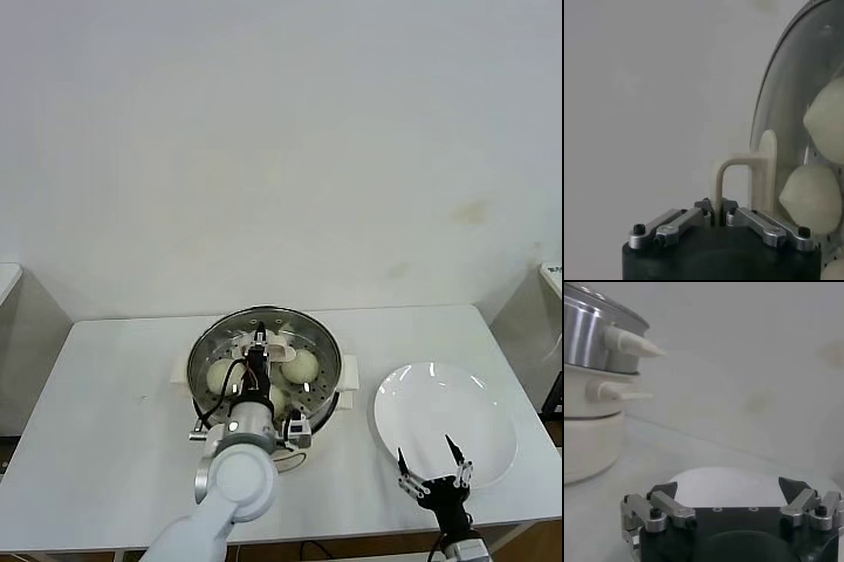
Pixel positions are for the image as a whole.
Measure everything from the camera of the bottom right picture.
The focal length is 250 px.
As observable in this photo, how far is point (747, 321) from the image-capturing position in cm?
62.8

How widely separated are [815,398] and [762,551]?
595 mm

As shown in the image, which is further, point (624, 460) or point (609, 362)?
point (624, 460)

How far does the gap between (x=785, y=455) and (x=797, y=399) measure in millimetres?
154

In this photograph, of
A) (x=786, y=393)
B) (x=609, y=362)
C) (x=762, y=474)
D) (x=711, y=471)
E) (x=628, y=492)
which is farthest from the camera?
(x=786, y=393)

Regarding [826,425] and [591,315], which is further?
[826,425]

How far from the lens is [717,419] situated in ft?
2.221

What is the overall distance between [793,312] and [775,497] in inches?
17.89

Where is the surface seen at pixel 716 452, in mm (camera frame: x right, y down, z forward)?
(31, 74, 615)

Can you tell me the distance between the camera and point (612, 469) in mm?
391

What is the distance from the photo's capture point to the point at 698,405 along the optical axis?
26.64 inches

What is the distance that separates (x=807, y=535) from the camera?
0.137 meters

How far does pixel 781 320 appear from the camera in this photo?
0.618 metres

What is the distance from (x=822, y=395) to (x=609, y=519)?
0.576m

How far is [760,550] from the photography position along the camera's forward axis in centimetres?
12.3

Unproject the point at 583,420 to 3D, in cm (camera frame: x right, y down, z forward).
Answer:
(-13.9, -0.2, 29.7)

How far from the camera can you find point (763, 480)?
0.447m
